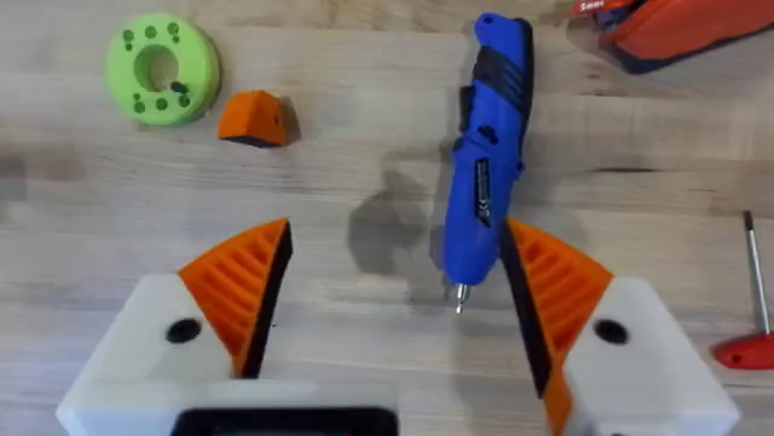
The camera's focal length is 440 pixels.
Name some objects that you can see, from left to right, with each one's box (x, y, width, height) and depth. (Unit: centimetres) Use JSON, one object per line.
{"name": "green plastic ring", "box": [106, 13, 114, 113], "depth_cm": 35.5}
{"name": "orange plastic block", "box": [218, 91, 69, 57], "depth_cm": 30.2}
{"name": "blue electric screwdriver", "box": [444, 13, 89, 301], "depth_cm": 32.3}
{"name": "orange tool pouch", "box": [573, 0, 201, 74], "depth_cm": 29.7}
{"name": "red handle screwdriver", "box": [714, 211, 60, 158], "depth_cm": 34.8}

